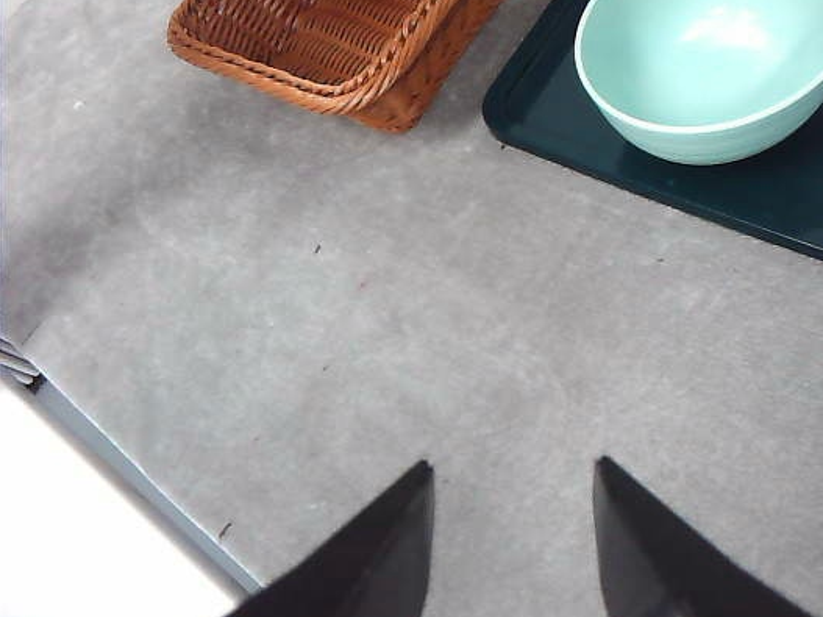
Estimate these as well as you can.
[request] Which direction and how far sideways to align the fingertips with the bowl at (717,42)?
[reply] Right: 10.5 cm.
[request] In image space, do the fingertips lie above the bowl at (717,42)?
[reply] No.
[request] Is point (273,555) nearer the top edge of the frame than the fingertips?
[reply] No.
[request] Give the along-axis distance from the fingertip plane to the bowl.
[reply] 28.1 cm.
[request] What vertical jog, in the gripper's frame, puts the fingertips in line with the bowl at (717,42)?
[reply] Up: 7.0 cm.
